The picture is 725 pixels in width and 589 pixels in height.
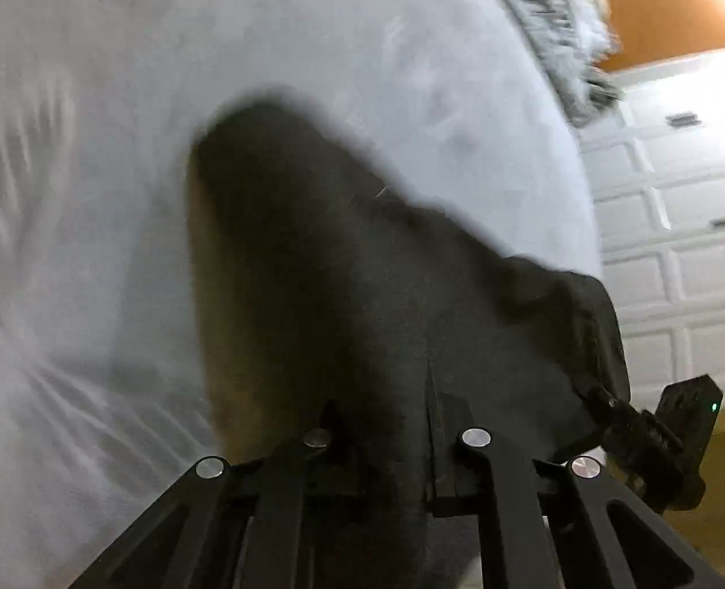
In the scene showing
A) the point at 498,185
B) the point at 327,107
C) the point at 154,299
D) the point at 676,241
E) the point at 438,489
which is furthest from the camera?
the point at 676,241

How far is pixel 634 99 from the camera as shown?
1.387 m

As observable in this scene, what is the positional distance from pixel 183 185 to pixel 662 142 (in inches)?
83.22

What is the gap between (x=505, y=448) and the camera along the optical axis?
72 mm

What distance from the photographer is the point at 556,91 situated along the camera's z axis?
93.3cm

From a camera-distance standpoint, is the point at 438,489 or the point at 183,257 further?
the point at 183,257

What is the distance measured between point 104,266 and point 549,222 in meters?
0.505

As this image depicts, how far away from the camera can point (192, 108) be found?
9.9cm

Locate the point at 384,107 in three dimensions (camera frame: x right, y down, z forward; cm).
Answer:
(1.1, -11.0, 18.6)

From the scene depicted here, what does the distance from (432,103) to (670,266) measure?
1.568m

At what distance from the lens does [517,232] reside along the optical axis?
316mm

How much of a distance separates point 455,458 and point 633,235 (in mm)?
1737

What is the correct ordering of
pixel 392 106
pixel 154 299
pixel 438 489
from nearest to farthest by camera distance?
pixel 438 489 < pixel 154 299 < pixel 392 106

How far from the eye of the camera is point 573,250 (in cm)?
56.5

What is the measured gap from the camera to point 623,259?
1.281 metres

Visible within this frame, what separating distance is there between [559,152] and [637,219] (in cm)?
101.3

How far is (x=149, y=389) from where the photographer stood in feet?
0.278

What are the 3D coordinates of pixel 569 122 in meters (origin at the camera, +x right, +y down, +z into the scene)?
(0.750, -0.639, 1.029)

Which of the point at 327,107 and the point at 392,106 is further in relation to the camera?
the point at 392,106

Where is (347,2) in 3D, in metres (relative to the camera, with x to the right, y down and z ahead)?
(-0.016, -0.194, 0.176)

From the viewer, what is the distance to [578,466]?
0.061 m

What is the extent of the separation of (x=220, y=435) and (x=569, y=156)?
1.076 m

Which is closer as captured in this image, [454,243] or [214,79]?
[214,79]
